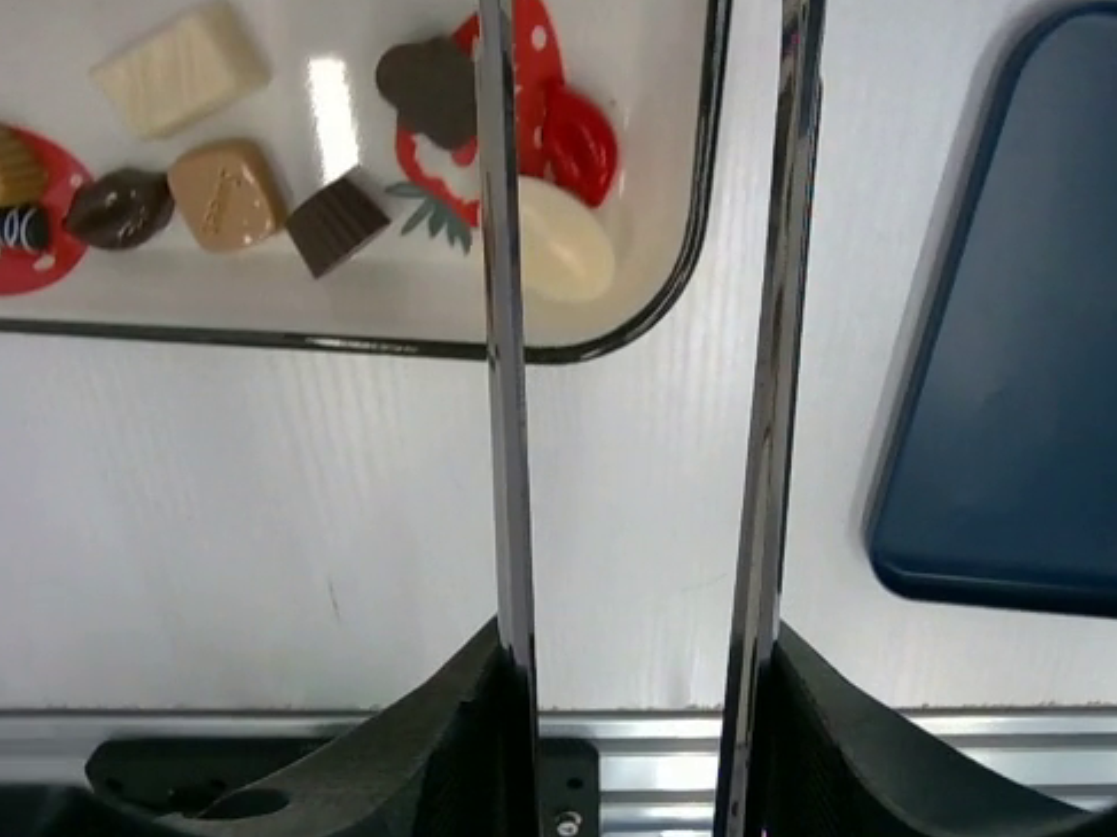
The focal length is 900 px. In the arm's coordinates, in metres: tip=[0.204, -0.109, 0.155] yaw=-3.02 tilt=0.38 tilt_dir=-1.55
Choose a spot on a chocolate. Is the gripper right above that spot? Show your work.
Chocolate: pixel (115, 212)
Spot straight below the gripper: (620, 356)
Gap right in the picture: about -0.133 m
Gap up in the picture: about 0.046 m
Picture right, in the arm's axes = (cos(yaw), sin(yaw)) = (cos(-3.02), sin(-3.02)) = (-0.993, -0.121)
Picture up, in the arm's axes = (-sin(yaw), cos(yaw)) = (0.121, -0.993)
Move = gap right * picture right + gap up * picture up = -0.133 * (-0.993, -0.121) + 0.046 * (0.121, -0.993) = (0.138, -0.030) m
Goal = tip + move = (0.204, -0.109) + (0.138, -0.030) = (0.342, -0.139) m
Distance to move = sqrt(0.138^2 + (-0.030)^2) = 0.141 m
Lined up (within 0.02 m)? 0.141 >= 0.02, so no
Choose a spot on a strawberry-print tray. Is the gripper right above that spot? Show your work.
Strawberry-print tray: pixel (8, 56)
Spot straight below the gripper: (620, 356)
Gap right in the picture: about -0.154 m
Gap up in the picture: about 0.082 m
Picture right, in the arm's axes = (cos(yaw), sin(yaw)) = (cos(-3.02), sin(-3.02)) = (-0.993, -0.121)
Picture up, in the arm's axes = (-sin(yaw), cos(yaw)) = (0.121, -0.993)
Move = gap right * picture right + gap up * picture up = -0.154 * (-0.993, -0.121) + 0.082 * (0.121, -0.993) = (0.163, -0.063) m
Goal = tip + move = (0.204, -0.109) + (0.163, -0.063) = (0.367, -0.172) m
Distance to move = sqrt(0.163^2 + (-0.063)^2) = 0.175 m
Lined up (within 0.02 m)? 0.175 >= 0.02, so no
